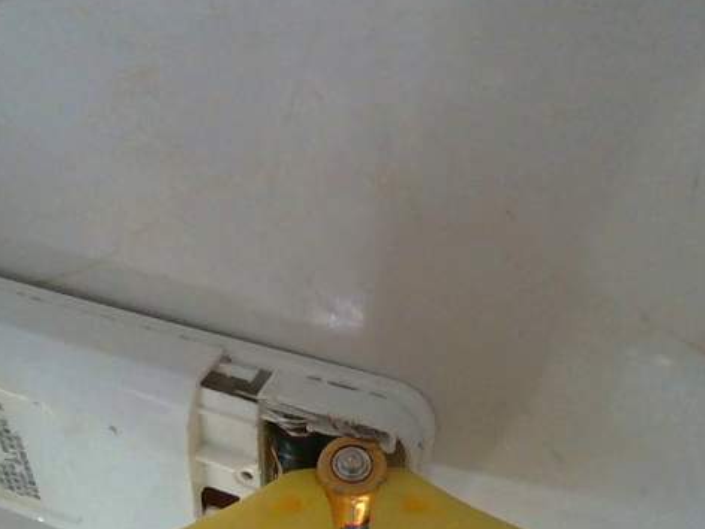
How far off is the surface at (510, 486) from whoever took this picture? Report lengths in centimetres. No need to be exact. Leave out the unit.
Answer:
9
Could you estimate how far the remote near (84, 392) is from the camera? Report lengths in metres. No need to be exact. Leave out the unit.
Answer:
0.09
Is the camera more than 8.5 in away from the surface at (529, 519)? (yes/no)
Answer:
No.
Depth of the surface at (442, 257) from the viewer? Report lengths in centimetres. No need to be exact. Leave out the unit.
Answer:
8
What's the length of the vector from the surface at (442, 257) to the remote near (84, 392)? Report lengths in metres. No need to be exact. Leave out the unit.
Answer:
0.06
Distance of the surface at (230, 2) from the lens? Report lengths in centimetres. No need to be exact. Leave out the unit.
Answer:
8
